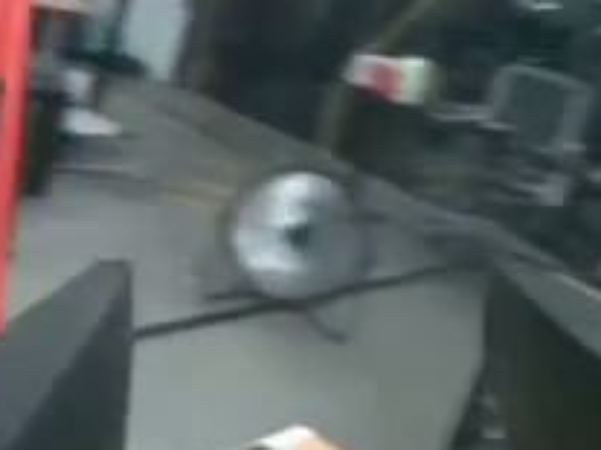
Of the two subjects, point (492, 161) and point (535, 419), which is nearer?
point (535, 419)

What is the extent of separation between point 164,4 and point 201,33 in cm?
35.6

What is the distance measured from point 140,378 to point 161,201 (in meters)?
1.717

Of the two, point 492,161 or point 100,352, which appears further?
point 492,161

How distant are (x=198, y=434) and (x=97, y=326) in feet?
8.717

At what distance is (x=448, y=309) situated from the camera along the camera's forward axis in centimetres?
442.6

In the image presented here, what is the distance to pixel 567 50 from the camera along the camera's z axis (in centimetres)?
478.5

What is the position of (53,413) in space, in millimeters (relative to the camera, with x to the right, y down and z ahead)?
(-19, 14, 71)

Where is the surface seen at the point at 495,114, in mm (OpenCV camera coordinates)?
(978, -567, 4801)

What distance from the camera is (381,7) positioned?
5.237 meters

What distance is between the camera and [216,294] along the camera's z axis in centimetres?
366.7

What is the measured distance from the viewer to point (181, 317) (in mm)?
3366

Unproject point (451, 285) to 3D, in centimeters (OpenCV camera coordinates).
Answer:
(73.3, 28.8, 473.0)

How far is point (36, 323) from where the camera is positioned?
3.30 inches

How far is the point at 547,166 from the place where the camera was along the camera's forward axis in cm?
469.2

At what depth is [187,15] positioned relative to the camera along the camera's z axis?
570.9 centimetres

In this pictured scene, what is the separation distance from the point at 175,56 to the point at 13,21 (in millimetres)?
5496

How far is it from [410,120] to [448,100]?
0.238 meters

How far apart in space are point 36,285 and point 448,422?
1470 millimetres

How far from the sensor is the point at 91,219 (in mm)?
3954
